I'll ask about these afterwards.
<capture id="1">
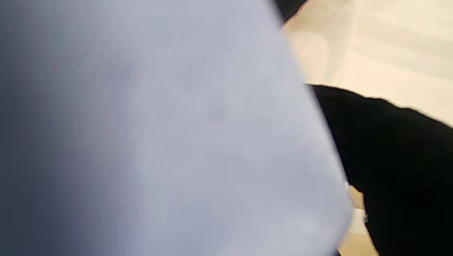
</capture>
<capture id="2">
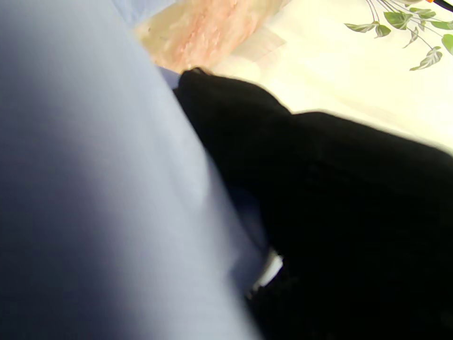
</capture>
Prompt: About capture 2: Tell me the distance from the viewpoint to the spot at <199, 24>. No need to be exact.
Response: 399 millimeters

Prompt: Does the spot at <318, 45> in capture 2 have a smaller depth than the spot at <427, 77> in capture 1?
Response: no

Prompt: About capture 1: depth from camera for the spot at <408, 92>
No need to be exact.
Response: 529 millimeters

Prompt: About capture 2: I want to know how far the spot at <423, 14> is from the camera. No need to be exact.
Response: 809 millimeters

